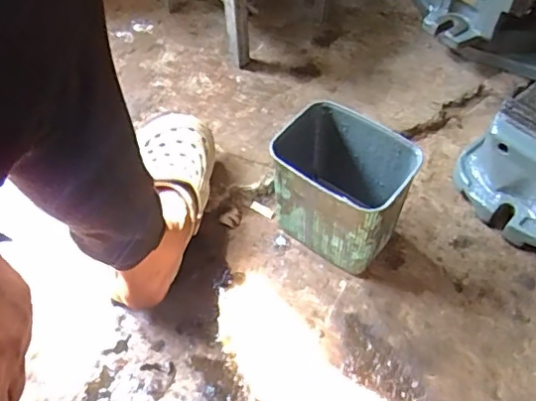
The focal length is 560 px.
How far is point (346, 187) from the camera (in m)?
0.644
